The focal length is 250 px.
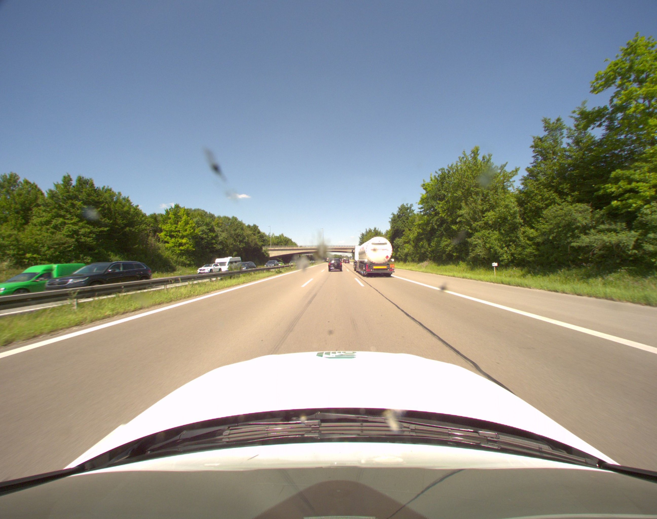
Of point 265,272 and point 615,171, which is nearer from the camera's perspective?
point 615,171

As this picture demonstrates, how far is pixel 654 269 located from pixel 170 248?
5795 cm

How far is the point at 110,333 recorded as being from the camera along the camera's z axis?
528cm

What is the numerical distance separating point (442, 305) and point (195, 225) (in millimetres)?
57203

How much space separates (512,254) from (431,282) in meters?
8.65

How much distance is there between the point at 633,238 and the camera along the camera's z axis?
436 inches

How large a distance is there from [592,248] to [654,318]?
33.0 ft

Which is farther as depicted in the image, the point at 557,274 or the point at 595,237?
the point at 557,274

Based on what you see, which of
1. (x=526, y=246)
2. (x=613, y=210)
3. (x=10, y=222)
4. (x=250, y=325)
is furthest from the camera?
(x=10, y=222)

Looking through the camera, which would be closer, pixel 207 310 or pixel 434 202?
pixel 207 310

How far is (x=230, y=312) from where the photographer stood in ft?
23.6

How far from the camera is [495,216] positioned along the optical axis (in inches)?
858

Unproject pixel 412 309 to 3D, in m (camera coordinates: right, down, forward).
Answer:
(2.37, 1.52, 7.40)

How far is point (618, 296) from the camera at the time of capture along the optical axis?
8.67 metres

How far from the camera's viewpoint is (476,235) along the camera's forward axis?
78.5 feet

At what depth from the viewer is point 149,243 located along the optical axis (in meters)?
43.3

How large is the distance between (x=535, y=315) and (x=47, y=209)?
46.0m

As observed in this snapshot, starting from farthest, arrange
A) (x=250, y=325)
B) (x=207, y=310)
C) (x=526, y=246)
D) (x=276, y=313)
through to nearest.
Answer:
(x=526, y=246) > (x=207, y=310) > (x=276, y=313) > (x=250, y=325)

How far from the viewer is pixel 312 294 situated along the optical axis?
10.8 m

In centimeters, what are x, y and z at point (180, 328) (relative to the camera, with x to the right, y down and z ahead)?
(-347, 158, 560)

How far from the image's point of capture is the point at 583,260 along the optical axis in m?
14.5

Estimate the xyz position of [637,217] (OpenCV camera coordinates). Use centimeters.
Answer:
(1349, -176, 1088)

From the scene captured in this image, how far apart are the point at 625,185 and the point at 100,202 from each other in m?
49.5
